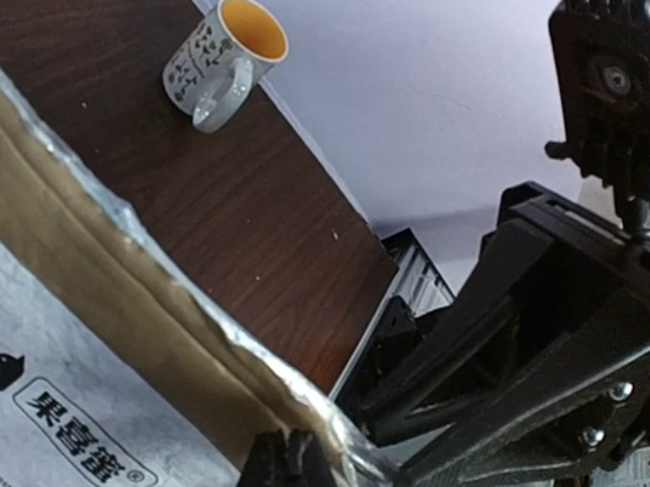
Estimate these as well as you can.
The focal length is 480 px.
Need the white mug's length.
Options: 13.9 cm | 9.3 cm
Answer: 13.9 cm
